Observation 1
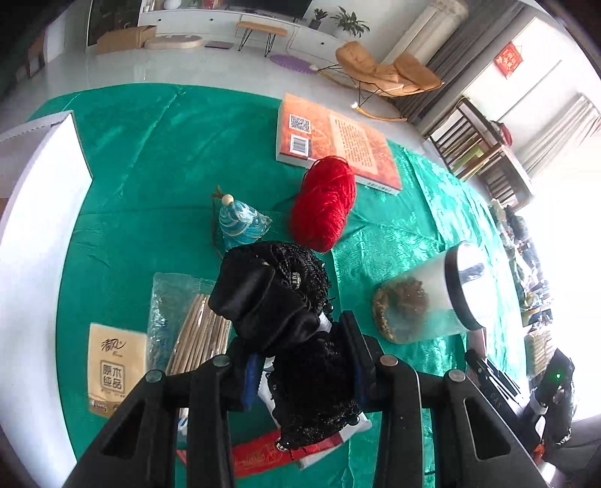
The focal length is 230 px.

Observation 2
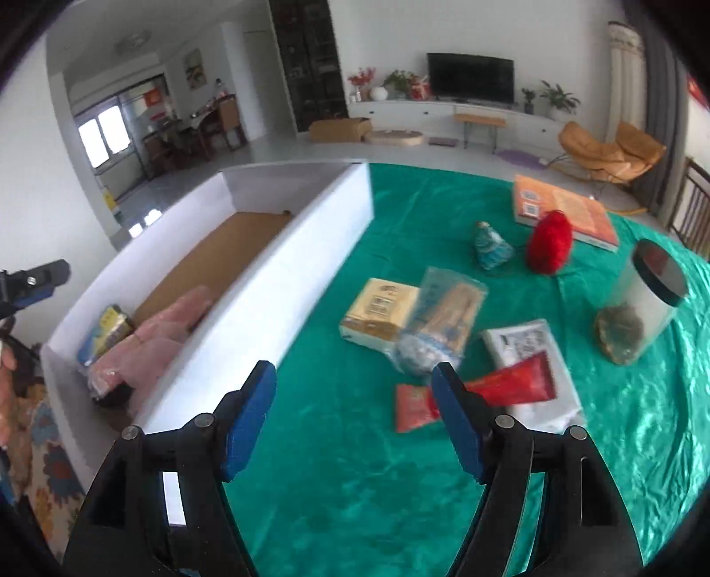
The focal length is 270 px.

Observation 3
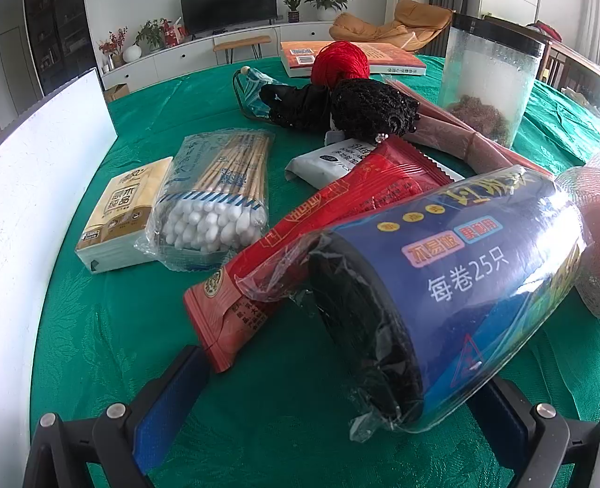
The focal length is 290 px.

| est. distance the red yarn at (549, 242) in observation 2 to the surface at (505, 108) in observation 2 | 274.4 cm |
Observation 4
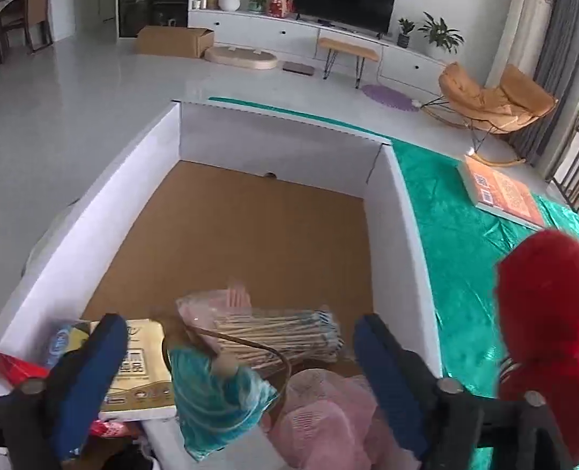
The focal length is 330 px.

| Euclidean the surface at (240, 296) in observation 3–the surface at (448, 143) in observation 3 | 18.8 cm |
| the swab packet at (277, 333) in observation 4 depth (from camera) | 28.7 cm |
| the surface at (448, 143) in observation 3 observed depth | 19.3 cm |
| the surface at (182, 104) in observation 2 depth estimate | 345.1 cm |
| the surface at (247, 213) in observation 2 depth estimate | 49.3 cm |
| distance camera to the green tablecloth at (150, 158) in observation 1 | 21.6 cm |
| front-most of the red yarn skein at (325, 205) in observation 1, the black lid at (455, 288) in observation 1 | the black lid |
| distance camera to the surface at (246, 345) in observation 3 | 11.8 cm |
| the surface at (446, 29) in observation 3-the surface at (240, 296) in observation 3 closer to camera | the surface at (240, 296) in observation 3 |
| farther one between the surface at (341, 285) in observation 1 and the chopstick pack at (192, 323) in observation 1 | the surface at (341, 285) in observation 1 |
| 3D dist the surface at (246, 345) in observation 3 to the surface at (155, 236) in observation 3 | 7.6 cm |
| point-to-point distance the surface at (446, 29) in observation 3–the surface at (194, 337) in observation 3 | 287.4 cm |
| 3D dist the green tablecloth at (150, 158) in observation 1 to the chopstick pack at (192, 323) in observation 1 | 20.6 cm |
